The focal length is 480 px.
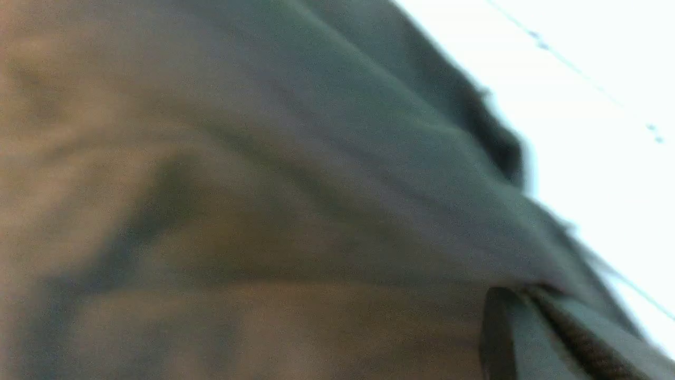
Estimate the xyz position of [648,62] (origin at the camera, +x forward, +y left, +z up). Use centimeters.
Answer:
(14.3, -9.0, 4.1)

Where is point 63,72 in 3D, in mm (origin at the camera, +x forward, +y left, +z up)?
(150, 89, 39)

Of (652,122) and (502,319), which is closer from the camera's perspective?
(502,319)

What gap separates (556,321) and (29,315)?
0.146 meters

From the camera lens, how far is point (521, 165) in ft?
0.468

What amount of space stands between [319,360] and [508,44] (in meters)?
0.109

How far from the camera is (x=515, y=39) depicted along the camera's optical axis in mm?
144

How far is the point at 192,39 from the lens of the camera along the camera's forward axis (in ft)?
0.479

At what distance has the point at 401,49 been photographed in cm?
14.6

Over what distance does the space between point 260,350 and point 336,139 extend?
0.219ft

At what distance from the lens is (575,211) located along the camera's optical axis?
0.466 ft

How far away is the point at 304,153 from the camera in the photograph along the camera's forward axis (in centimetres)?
14.3

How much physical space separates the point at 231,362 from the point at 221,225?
41 mm

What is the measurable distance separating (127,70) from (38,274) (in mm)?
67

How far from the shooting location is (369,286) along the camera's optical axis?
14.3cm

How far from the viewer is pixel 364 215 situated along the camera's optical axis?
0.142 metres

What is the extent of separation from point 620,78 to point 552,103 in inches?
0.86

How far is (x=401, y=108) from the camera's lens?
0.143 m

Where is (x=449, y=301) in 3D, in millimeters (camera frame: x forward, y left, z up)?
(140, -30, -30)
